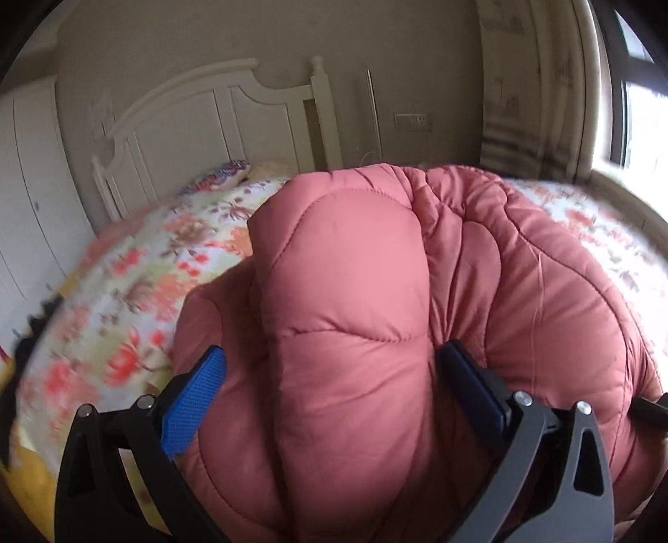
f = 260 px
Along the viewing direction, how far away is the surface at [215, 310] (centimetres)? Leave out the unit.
13.2
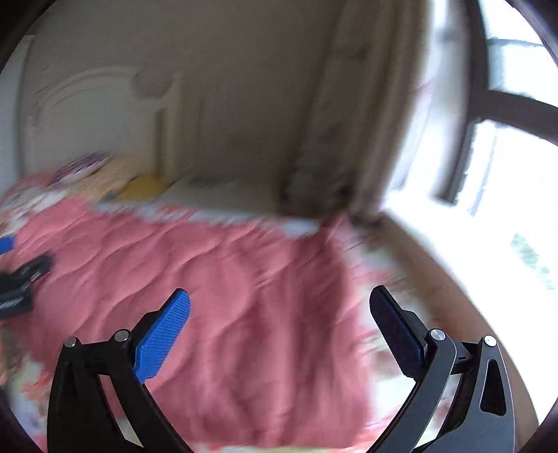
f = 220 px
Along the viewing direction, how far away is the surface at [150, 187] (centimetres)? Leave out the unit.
94.1
